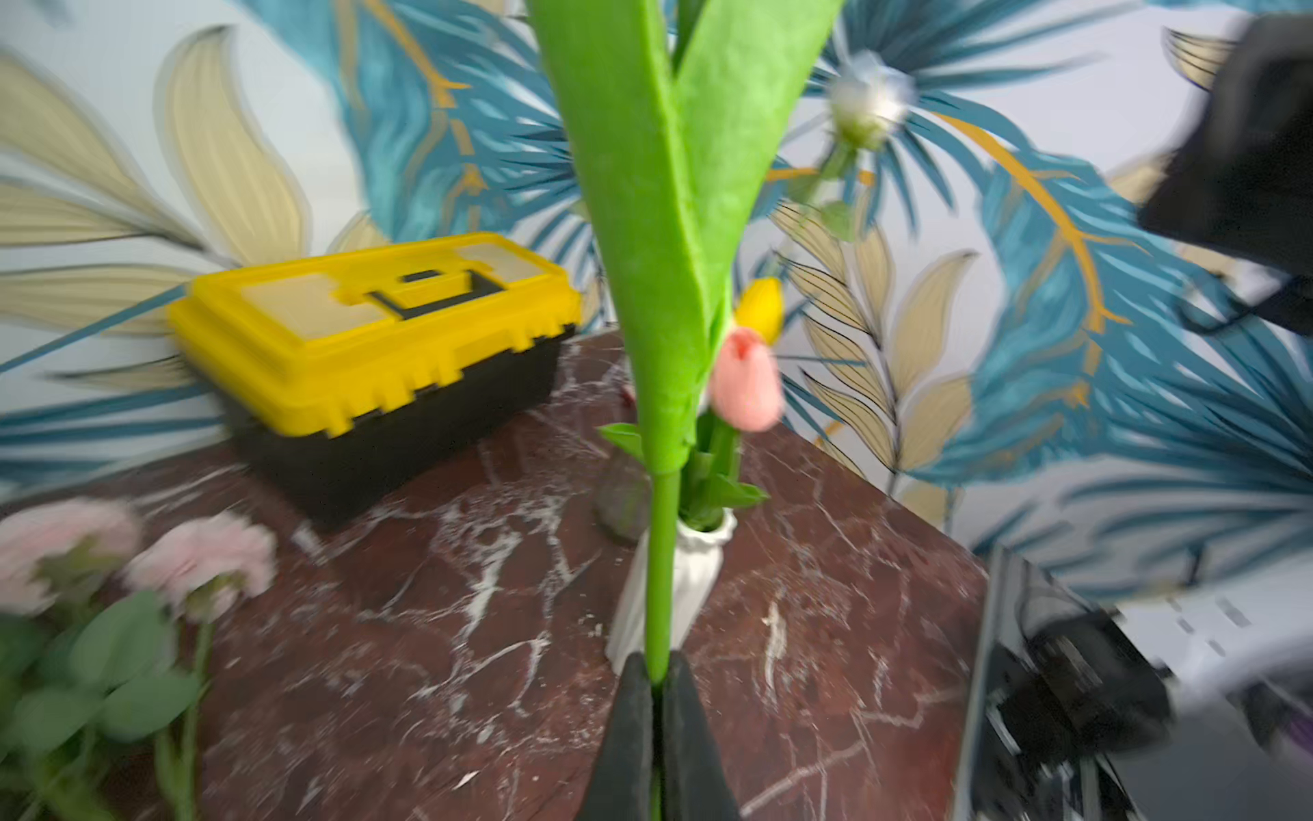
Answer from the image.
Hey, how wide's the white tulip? Something like 71 millimeters.
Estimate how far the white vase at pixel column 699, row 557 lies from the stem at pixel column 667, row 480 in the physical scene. They're about 258 millimeters apart.
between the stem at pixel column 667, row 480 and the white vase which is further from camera The white vase is further away.
